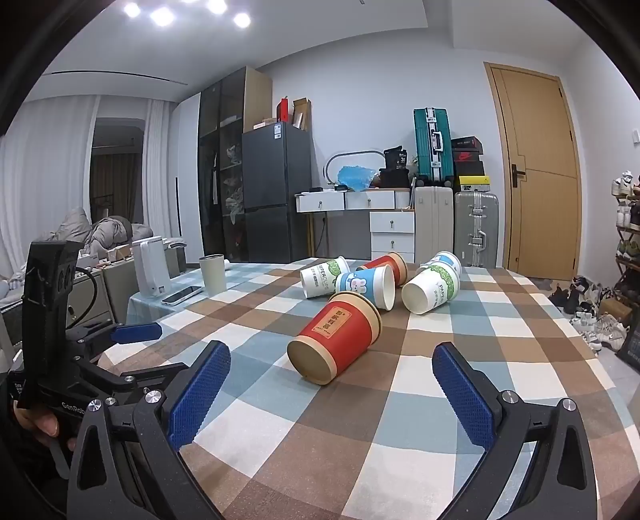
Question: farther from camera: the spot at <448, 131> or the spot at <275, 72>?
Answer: spot at <275, 72>

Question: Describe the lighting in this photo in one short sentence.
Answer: The room is brightly and evenly lit, with ceiling lights on.

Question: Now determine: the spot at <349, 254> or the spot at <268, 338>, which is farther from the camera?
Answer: spot at <349, 254>

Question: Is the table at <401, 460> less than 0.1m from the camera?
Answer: no

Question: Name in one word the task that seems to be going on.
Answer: Tidying

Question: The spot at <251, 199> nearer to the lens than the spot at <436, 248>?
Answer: no

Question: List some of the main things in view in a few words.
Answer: Paper cups, checked tablecloth, suitcases, fridge, door, shoes, gripper

